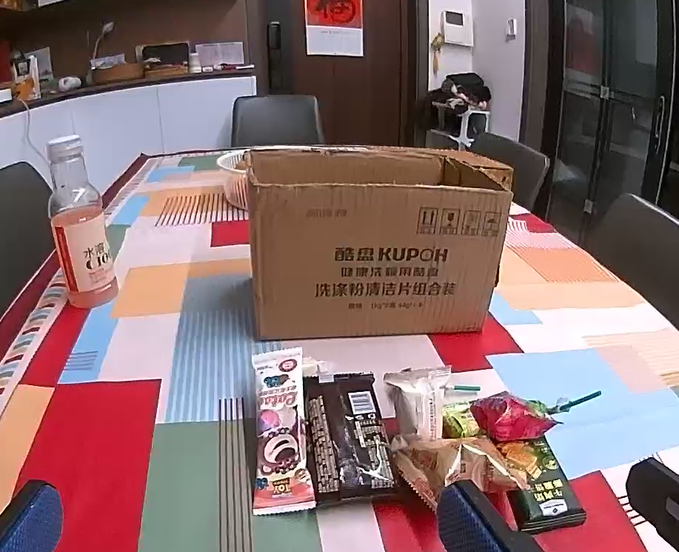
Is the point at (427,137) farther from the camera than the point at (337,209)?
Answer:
yes
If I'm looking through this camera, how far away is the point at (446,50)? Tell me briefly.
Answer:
The camera is 2.45m from the point at (446,50).
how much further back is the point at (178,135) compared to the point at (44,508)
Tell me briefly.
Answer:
Looks like 1.99m.
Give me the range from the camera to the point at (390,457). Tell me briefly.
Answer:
Roughly 0.29m from the viewpoint.
